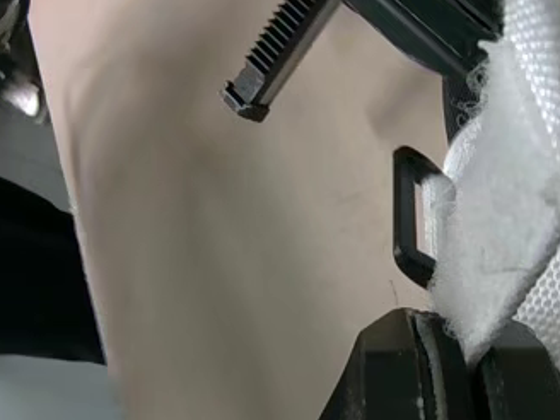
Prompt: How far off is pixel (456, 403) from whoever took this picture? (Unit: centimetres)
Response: 6.4 cm

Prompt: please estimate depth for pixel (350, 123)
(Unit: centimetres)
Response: 22.8 cm

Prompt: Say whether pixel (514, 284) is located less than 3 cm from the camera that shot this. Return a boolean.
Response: false

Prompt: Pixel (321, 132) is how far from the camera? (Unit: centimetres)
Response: 23.7 cm

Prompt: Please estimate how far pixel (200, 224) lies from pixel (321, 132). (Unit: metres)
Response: 0.066 m

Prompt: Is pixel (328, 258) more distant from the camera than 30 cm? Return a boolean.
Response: false

